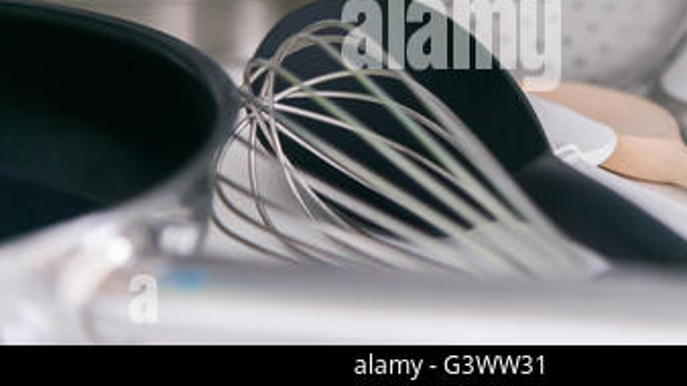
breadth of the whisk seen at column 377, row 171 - 5cm.
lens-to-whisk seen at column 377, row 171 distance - 52cm.
